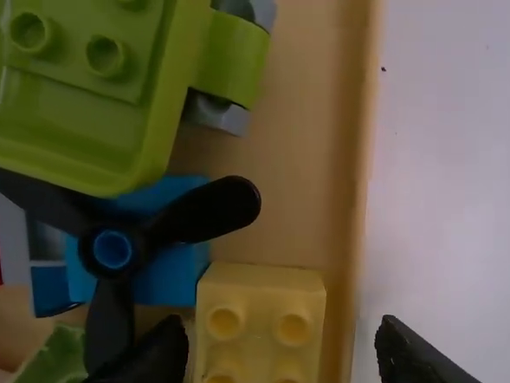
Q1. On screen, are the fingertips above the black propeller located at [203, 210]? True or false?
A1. false

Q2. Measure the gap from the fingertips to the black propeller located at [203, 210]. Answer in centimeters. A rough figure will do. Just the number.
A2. 4

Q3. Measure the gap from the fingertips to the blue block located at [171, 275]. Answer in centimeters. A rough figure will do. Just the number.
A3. 3

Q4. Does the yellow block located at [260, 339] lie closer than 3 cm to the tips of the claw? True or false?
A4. true

